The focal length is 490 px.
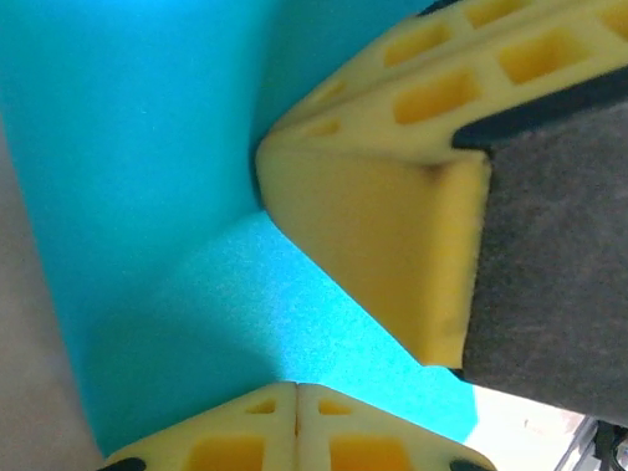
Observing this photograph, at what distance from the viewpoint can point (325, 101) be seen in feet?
0.249

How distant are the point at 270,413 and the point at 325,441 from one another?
0.014 m

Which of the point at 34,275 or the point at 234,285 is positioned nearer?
the point at 34,275

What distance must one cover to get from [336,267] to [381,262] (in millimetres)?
11

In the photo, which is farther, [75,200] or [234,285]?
[234,285]

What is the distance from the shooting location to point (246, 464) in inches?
2.90

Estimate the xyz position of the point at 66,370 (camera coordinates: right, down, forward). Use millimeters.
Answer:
(-34, 18, 65)

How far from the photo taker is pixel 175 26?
0.065 m

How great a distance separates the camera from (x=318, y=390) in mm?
87

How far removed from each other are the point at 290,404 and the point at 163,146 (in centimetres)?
4.6

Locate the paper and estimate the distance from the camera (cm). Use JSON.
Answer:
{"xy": [128, 150], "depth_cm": 6.4}

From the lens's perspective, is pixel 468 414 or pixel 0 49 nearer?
pixel 0 49

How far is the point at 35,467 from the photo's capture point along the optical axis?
0.213 feet

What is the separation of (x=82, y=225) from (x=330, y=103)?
0.128 feet

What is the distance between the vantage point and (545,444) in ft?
0.778

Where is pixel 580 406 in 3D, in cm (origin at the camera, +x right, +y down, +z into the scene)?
(3.5, 2.3, 6.7)

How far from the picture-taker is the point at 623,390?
0.208 ft

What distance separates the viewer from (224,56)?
7.1cm
